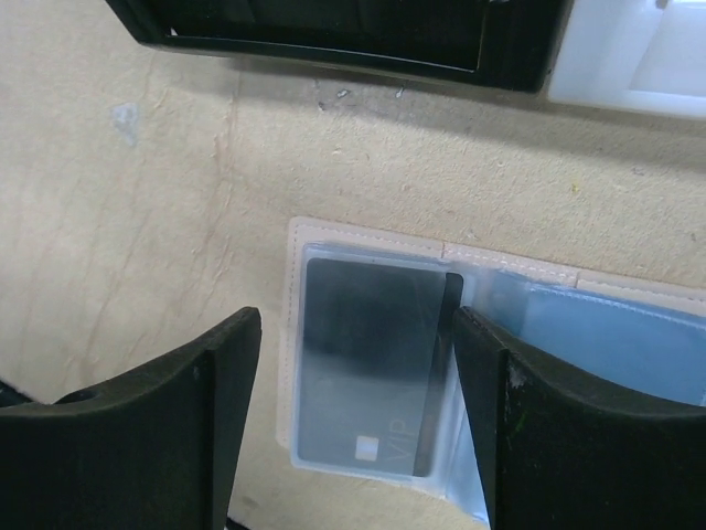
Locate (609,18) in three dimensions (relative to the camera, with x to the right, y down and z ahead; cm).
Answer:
(4.6, -4.7, 7.9)

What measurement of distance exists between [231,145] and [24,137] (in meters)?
0.12

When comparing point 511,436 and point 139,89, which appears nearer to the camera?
point 511,436

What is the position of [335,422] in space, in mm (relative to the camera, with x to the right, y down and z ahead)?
(-10, 61, 173)

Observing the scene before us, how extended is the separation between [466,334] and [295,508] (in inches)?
5.27

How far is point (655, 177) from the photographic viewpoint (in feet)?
0.40

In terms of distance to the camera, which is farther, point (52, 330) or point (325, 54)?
point (52, 330)

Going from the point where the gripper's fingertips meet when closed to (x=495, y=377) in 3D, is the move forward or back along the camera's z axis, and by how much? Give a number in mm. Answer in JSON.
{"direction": "back", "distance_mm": 42}

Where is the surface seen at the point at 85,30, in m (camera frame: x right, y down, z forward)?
(-0.112, -0.098, 0.175)

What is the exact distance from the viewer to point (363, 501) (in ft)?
0.63

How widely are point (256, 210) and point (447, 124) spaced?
0.259 feet

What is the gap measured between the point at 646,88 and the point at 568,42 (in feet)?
0.07

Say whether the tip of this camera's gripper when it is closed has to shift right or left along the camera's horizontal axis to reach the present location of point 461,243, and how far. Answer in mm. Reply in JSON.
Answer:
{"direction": "right", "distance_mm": 36}

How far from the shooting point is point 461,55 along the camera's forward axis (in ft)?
0.33

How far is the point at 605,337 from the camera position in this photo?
132 mm

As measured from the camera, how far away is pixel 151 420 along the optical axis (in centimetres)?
7.4

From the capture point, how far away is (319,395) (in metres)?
0.17

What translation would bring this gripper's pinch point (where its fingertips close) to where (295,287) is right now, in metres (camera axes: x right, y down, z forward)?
(-0.025, -0.009, 0.024)

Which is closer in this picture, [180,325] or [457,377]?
[457,377]

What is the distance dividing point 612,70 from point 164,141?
15.9cm

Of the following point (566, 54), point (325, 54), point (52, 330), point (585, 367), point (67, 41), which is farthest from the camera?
point (52, 330)

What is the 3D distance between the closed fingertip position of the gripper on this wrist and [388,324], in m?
0.01

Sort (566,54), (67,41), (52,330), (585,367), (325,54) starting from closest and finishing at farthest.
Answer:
1. (566,54)
2. (325,54)
3. (585,367)
4. (67,41)
5. (52,330)

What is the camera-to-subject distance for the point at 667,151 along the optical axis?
0.12 m

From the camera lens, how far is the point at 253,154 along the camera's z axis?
0.16m

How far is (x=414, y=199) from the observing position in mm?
148

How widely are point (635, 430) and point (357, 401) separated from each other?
125 millimetres
